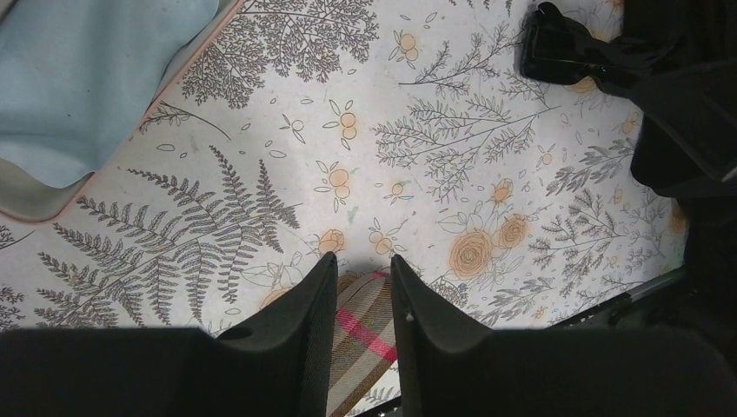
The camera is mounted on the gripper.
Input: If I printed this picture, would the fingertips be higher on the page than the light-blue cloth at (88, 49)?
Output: No.
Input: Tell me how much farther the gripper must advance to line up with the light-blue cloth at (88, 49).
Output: 8.2 centimeters more.
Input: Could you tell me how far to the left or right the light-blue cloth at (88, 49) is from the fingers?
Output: It's 12.5 centimeters left.
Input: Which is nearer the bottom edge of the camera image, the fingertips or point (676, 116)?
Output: The fingertips are nearer the bottom of the camera image than point (676, 116).
